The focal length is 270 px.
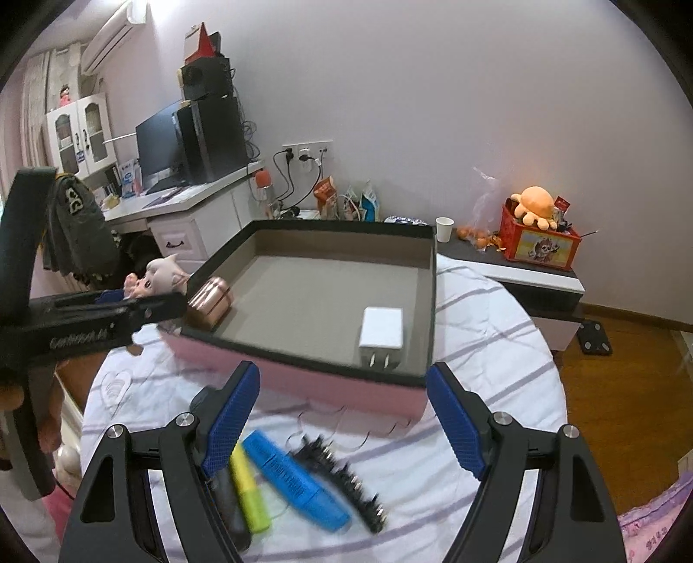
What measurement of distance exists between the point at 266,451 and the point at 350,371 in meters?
0.093

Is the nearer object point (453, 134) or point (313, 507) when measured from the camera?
point (313, 507)

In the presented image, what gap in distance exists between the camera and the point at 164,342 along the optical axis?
0.938 ft

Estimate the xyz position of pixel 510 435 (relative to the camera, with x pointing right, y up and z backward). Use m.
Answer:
(0.051, -0.042, -0.061)

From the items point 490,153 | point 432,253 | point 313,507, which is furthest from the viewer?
point 490,153

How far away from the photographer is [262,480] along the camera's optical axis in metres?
0.164

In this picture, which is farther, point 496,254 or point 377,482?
point 496,254

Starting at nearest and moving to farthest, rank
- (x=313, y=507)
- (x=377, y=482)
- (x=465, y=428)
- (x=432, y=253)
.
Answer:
(x=465, y=428) → (x=313, y=507) → (x=377, y=482) → (x=432, y=253)

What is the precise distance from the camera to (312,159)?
1.100 meters

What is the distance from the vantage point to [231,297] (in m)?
0.311

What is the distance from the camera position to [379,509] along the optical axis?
13.5 cm

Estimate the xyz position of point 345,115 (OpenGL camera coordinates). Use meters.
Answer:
(0.017, 0.768, -0.947)

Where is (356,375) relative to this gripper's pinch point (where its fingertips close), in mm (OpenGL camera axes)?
(9, -18, -52)

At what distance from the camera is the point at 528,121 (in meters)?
0.702

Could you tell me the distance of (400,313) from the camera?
257 mm

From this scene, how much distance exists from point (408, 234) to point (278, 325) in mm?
206

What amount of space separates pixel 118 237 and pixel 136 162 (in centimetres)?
85.0

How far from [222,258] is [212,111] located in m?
0.927

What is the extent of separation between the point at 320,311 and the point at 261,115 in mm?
1199

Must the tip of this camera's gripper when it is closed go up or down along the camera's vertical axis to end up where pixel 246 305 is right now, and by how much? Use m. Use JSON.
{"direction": "up", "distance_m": 0.025}

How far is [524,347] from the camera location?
231 millimetres

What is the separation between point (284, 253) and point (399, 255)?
178 millimetres

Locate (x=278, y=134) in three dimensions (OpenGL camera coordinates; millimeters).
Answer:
(-300, 771, -1077)

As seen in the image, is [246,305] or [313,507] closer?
[313,507]

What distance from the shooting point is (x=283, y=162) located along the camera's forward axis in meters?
1.147

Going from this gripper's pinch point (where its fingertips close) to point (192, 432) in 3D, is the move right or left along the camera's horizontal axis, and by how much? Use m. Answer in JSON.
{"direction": "left", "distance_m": 0.047}

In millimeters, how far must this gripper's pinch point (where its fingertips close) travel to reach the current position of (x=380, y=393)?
71
